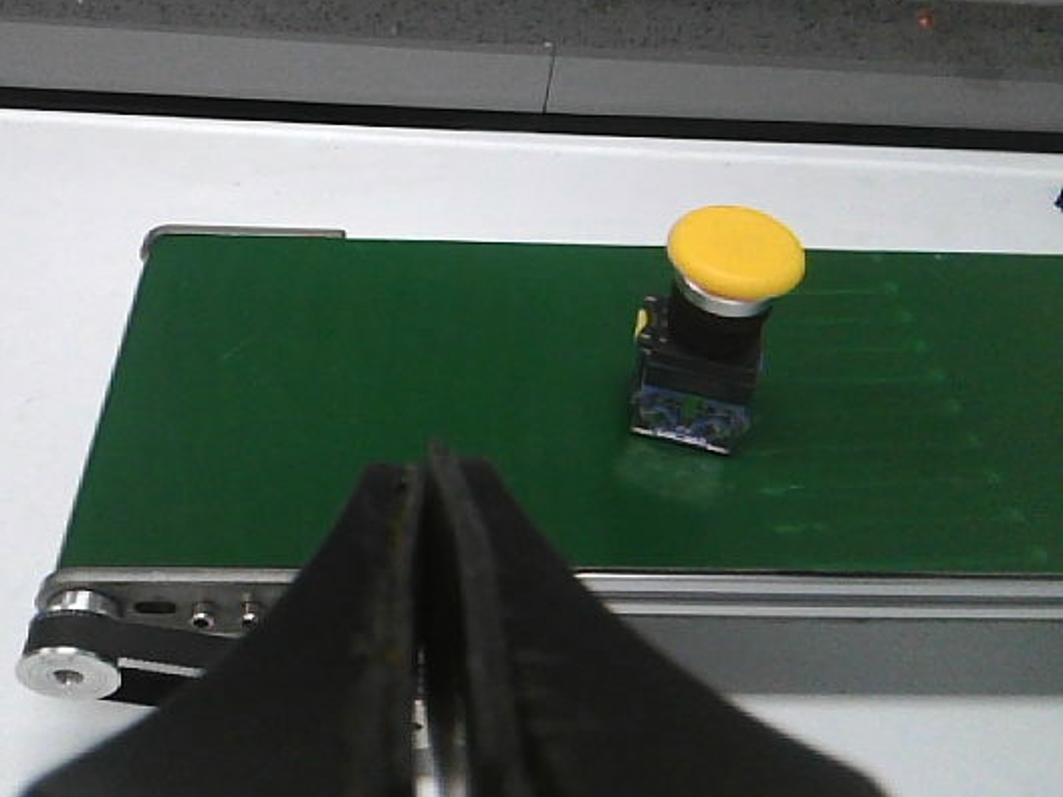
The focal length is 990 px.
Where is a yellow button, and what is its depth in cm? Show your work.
Location: (737, 253)
Opposite edges: (667, 246), (804, 259)
Apparent size = √((804 - 667)² + (259 - 246)²) = 138 px
Physical size ≈ 3.8 cm
Distance = focal length · physical size / apparent size = 990 · 3.8 / 138 = 27.3 cm
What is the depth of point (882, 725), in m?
0.328
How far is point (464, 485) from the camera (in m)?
0.110
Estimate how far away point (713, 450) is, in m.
0.323
